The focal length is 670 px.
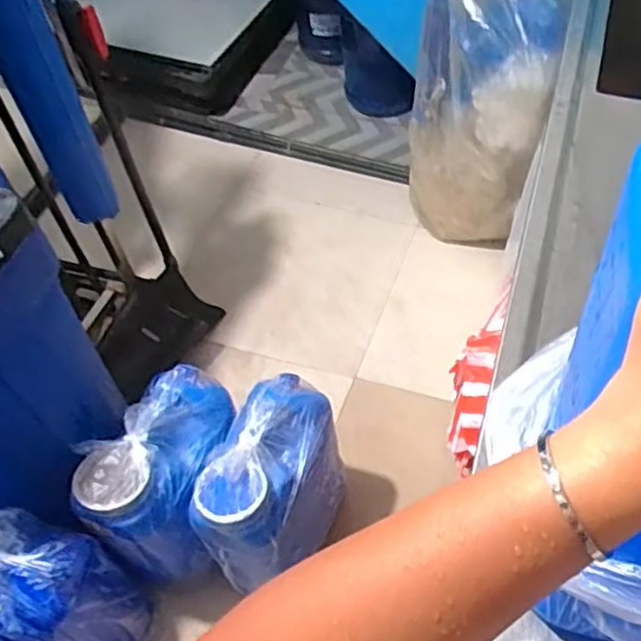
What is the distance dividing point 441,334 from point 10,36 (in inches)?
42.36

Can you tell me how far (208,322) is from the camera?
183.0 cm

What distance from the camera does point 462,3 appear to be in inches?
61.45

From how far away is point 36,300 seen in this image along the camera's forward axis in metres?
1.045

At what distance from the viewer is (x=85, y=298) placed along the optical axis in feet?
6.066

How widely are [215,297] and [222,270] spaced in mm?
83

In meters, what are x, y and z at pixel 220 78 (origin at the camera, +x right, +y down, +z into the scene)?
(-0.322, -0.820, 2.534)

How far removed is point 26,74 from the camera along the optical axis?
1305 mm

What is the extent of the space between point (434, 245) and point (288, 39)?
1.258 m

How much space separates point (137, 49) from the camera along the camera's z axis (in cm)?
241.0

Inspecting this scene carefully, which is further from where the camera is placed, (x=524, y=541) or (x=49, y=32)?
(x=49, y=32)

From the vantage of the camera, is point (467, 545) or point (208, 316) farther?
point (208, 316)

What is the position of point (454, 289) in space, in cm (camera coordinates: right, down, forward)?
(36.7, -7.7, 178.4)

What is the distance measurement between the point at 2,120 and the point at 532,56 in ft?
3.726

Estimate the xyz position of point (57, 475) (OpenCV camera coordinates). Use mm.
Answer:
(-449, 279, 1234)

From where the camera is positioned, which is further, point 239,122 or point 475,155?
point 239,122

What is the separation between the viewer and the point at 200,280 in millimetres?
1872

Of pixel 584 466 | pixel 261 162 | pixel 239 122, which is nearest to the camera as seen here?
pixel 584 466

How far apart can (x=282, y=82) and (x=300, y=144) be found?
35.1 cm

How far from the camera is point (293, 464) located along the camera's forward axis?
1.183 meters

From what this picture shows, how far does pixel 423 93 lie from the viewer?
1751mm

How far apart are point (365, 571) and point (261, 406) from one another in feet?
3.149

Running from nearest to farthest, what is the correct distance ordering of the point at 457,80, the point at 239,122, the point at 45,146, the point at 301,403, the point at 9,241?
the point at 9,241, the point at 301,403, the point at 45,146, the point at 457,80, the point at 239,122
